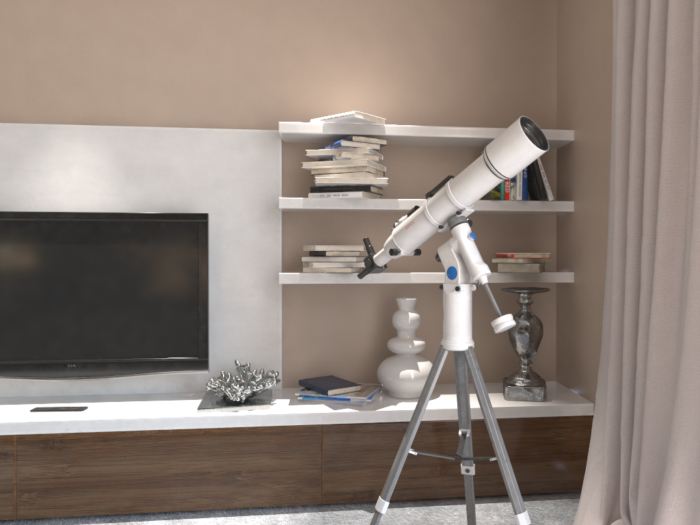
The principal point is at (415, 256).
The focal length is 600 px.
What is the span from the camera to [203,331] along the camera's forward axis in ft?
8.52

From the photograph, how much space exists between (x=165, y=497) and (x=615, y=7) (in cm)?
248

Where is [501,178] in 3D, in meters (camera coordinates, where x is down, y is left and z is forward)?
(-0.22, -0.24, 1.71)

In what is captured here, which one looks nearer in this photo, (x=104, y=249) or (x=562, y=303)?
(x=104, y=249)

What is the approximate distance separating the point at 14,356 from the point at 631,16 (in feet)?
8.96

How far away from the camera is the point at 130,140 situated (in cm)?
269

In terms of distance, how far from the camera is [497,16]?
2.95 metres

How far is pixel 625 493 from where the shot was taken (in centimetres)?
182

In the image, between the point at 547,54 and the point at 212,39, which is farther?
the point at 547,54

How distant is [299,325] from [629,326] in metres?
1.56

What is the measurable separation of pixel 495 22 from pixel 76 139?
6.63ft

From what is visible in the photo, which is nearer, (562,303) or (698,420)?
(698,420)

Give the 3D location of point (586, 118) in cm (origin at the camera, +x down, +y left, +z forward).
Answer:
(-60, -75, 262)

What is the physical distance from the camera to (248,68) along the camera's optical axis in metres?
2.80

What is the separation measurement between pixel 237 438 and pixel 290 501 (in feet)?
1.08

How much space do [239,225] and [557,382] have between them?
1.70m

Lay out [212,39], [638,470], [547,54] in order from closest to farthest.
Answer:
[638,470]
[212,39]
[547,54]

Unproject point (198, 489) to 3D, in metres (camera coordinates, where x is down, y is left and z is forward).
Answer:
(0.91, 0.85, 2.35)

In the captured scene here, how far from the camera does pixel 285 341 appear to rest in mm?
2828

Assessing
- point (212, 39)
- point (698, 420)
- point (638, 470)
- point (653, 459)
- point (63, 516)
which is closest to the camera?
point (698, 420)

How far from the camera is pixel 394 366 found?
8.53 feet

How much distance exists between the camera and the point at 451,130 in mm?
2687

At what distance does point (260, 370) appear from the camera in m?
2.65
